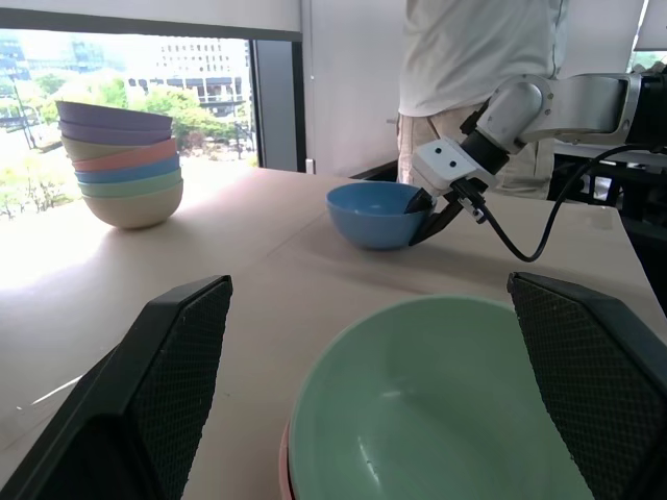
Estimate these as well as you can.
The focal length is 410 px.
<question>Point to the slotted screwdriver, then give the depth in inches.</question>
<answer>This image doesn't seem to have a slotted screwdriver in it.</answer>
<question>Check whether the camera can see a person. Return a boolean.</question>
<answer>true</answer>
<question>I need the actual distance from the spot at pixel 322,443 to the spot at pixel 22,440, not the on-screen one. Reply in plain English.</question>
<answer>Straight-line distance, the spot at pixel 322,443 to the spot at pixel 22,440: 7.9 inches.</answer>
